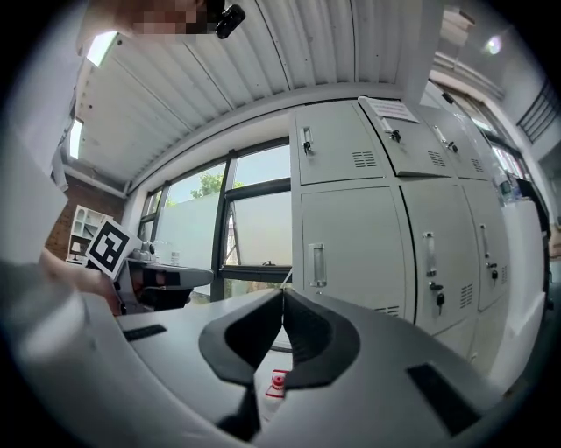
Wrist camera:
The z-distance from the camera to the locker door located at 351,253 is 30.0 centimetres.
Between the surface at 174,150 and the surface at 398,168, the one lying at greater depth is the surface at 174,150.
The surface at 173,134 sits 145.2 centimetres from the camera.
